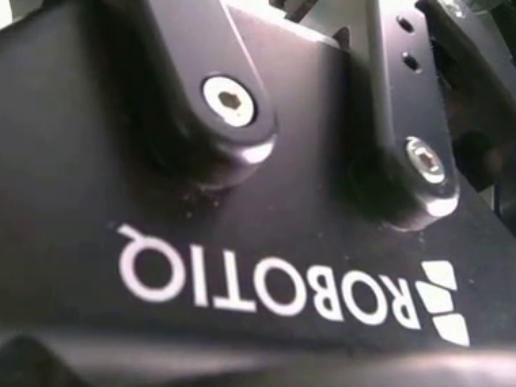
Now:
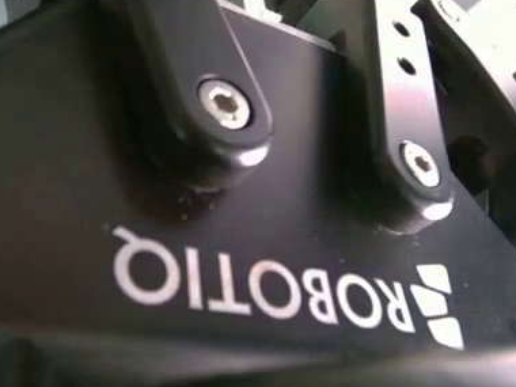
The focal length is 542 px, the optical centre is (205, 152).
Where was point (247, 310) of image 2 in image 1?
moved
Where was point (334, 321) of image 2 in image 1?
moved
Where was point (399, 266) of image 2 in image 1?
moved
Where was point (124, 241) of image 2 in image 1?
moved
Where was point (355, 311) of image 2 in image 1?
moved
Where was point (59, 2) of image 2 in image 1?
on the gripper
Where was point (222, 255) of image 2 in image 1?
moved
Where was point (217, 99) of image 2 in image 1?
moved
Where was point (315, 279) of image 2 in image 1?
moved
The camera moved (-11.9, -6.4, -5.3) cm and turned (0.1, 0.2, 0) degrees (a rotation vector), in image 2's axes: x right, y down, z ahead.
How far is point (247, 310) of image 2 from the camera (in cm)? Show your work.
Match in image 1: it moved, so can't triangulate
Depth by eye ≈ 6.8 cm
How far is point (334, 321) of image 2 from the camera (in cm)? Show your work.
Match in image 1: it moved, so can't triangulate
Depth by eye ≈ 7.3 cm
